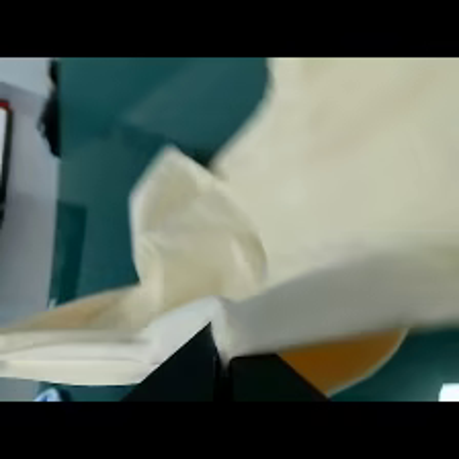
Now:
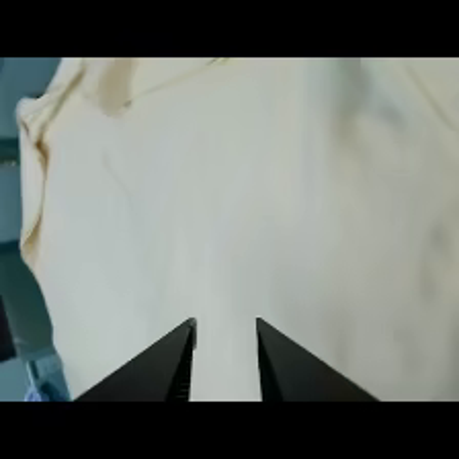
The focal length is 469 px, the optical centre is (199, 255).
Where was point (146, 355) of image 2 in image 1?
on the gripper
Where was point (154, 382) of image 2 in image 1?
on the gripper
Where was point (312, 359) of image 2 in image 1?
on the gripper
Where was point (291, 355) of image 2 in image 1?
on the gripper
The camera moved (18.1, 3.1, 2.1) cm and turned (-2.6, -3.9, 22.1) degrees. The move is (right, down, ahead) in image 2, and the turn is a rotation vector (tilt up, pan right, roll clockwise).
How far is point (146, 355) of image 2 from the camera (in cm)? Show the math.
In image 1: it moves with the camera, so can't triangulate
Depth ≈ 13.2 cm
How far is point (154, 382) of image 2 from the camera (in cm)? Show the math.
In image 1: it moves with the camera, so can't triangulate
Depth ≈ 11.6 cm
